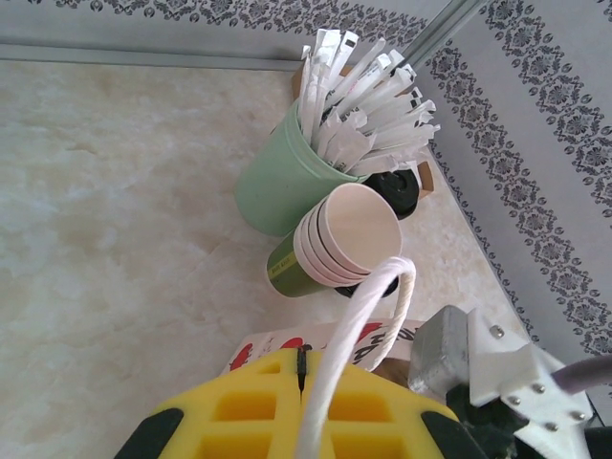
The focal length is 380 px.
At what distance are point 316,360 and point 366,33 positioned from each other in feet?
2.392

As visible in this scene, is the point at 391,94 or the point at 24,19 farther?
the point at 24,19

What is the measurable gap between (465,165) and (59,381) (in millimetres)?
761

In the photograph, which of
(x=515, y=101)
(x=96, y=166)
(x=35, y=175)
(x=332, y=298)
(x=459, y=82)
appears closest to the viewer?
(x=35, y=175)

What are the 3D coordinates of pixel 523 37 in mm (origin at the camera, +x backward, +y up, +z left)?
(-641, 336, -386)

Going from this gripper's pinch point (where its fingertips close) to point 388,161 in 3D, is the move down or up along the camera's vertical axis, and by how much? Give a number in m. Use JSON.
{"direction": "up", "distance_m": 0.096}

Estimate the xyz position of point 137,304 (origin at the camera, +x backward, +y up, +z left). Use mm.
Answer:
(-370, -71, 160)

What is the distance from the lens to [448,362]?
13.3 cm

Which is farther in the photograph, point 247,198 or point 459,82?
point 459,82

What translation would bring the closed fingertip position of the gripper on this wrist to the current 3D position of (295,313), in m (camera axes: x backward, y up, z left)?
(-0.360, -0.063, 0.005)

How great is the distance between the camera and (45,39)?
0.437 meters

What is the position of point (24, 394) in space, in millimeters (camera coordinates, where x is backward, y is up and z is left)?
(-302, -131, 223)

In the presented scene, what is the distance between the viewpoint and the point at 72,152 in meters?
0.393

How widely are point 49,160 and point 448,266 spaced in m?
0.581

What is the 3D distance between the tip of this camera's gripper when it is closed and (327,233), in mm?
232

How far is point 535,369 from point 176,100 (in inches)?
19.14

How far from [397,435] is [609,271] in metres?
0.747

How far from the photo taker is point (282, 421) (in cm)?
6.1

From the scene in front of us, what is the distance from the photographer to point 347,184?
0.354 metres

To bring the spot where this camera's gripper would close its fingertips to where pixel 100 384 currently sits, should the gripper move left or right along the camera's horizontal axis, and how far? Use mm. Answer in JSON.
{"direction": "left", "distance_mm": 177}

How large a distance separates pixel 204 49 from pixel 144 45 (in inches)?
3.39

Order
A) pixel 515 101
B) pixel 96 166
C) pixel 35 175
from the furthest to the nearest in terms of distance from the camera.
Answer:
pixel 515 101
pixel 96 166
pixel 35 175

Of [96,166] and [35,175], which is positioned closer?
[35,175]

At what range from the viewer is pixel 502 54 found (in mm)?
672

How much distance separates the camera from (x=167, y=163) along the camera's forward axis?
0.444 metres

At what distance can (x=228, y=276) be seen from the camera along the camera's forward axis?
1.405ft

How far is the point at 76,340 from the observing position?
333 millimetres
